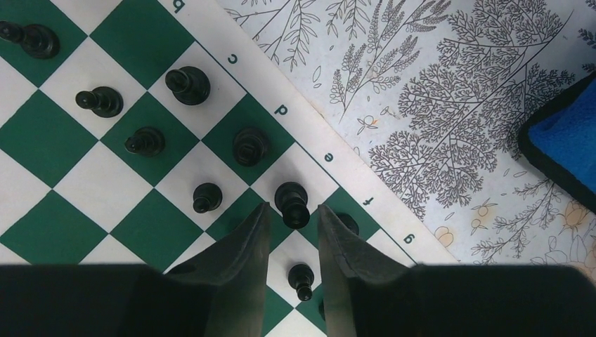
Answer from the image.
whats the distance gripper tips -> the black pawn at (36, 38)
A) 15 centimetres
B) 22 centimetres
A)

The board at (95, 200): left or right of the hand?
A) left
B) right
A)

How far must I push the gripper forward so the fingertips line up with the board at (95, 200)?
1 centimetre.

